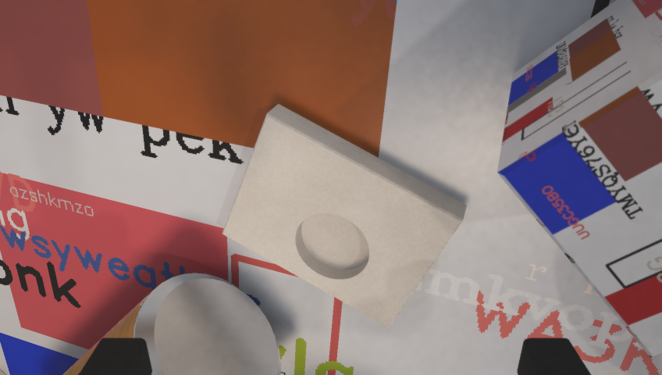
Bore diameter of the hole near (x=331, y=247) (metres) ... 0.023 meters
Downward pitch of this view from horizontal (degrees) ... 57°
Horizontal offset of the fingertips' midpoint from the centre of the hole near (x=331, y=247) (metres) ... 0.018 meters
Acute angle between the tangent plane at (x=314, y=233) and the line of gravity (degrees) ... 90°
